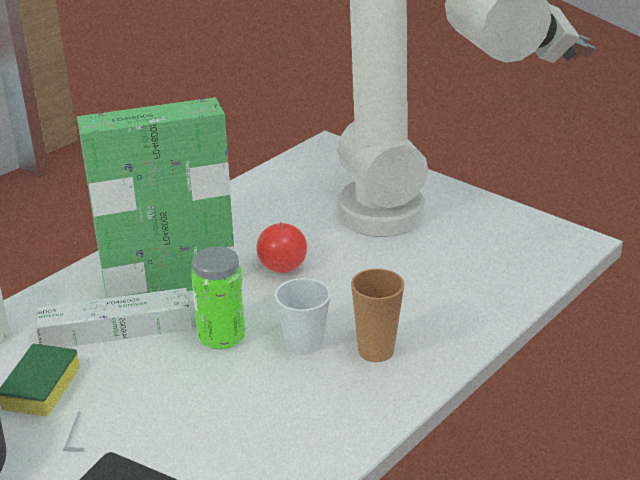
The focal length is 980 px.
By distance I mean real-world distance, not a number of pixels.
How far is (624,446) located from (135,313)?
1555 millimetres

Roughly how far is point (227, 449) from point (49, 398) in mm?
228

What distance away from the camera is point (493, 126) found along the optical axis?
12.838 feet

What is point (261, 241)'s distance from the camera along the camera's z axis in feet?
4.587

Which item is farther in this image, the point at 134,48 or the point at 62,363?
the point at 134,48

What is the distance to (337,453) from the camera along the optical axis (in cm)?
111.8

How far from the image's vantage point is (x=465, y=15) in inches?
52.67

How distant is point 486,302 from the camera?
4.458 feet

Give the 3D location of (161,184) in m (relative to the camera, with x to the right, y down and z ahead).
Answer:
(-0.209, -0.073, 1.289)

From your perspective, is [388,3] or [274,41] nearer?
[388,3]

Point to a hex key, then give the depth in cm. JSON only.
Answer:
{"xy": [71, 435], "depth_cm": 114.2}

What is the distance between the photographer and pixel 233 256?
1.236 meters

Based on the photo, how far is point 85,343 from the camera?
1290mm

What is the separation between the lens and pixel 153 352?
4.185ft

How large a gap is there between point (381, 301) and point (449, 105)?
3000 mm

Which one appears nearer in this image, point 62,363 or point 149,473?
point 149,473

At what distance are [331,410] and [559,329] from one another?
69.25 inches

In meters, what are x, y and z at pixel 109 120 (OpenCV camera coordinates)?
(-0.269, -0.152, 1.249)
